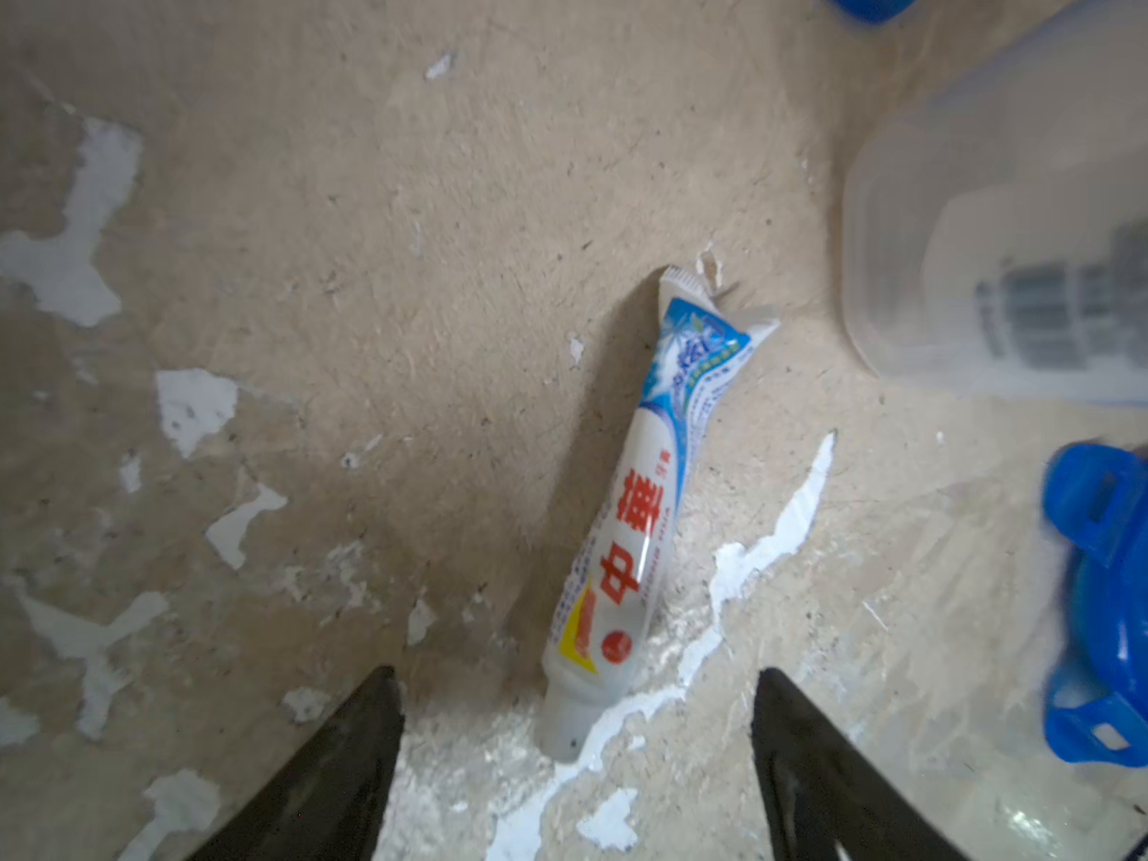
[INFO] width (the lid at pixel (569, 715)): 11 mm.
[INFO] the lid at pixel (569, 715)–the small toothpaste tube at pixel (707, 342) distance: 77 mm.
